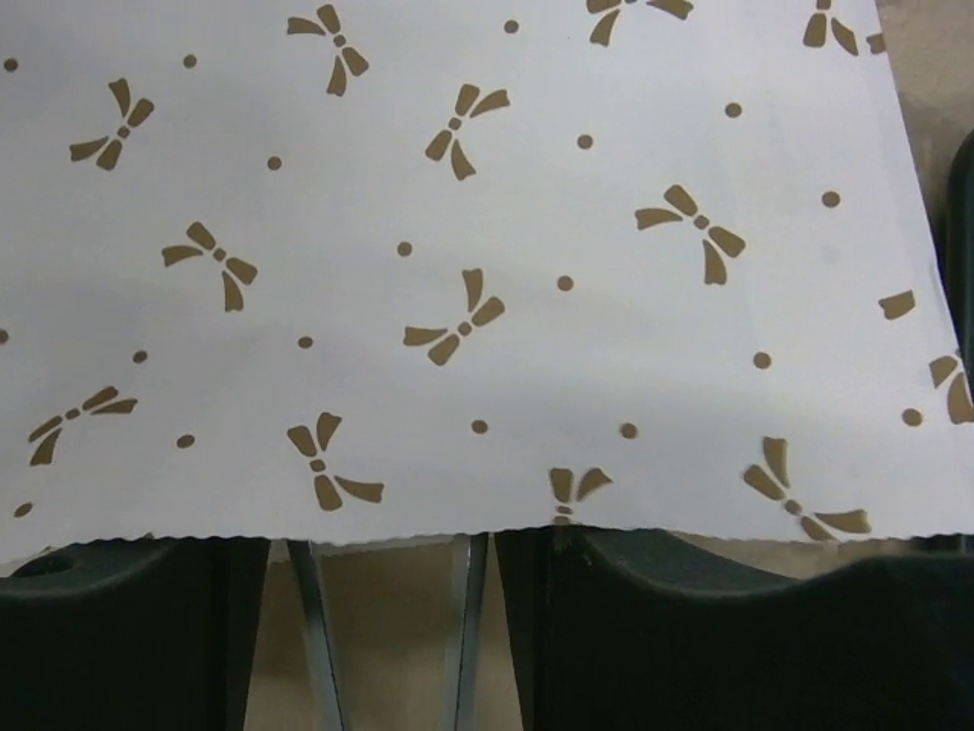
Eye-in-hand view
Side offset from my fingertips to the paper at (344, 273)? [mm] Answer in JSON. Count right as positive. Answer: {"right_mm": -7}
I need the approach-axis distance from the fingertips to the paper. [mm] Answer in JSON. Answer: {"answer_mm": 11}
